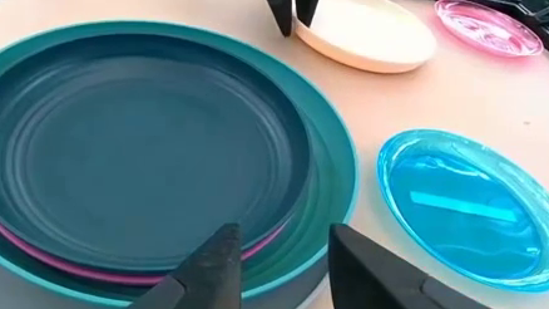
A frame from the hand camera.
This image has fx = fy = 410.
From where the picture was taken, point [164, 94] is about 29 centimeters away.
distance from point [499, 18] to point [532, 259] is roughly 49 centimeters
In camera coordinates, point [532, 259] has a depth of 30 centimeters.
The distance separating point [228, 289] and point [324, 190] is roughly 19 centimeters.
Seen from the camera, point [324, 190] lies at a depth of 27 centimeters.
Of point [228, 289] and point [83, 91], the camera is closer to point [228, 289].
